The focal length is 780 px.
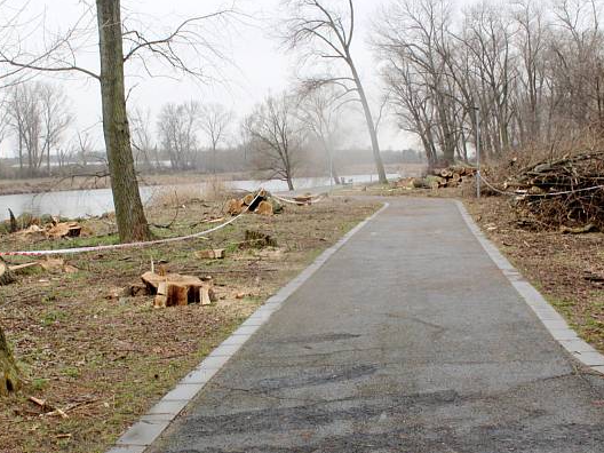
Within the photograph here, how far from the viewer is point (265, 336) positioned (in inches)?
286

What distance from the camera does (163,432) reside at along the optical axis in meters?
4.57

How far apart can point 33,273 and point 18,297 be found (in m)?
2.11

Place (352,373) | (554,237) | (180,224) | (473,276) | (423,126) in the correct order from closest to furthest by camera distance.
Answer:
(352,373) < (473,276) < (554,237) < (180,224) < (423,126)

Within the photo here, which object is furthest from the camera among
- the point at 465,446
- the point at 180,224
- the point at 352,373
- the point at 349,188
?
the point at 349,188

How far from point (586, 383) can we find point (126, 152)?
10.6m

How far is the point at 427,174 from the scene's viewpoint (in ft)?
164

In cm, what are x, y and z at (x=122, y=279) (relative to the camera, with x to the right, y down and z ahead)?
(-257, 76, 1102)

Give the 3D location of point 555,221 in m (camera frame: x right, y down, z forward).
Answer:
(5.34, -0.10, 16.95)

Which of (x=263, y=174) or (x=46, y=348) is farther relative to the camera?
(x=263, y=174)

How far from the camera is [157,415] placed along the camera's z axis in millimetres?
4912

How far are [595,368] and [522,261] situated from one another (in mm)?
6595

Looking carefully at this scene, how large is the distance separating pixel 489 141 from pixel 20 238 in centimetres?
5073

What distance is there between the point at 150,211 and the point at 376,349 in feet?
64.4

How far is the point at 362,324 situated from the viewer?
304 inches

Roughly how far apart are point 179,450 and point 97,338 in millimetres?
3276

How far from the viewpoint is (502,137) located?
56.6m

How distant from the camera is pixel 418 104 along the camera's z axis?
6100 centimetres

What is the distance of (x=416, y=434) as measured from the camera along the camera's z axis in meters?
4.40

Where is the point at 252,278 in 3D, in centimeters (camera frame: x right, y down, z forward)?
(-71, 74, 1109)

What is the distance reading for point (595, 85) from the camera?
34779 mm

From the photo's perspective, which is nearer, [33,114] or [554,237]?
[554,237]
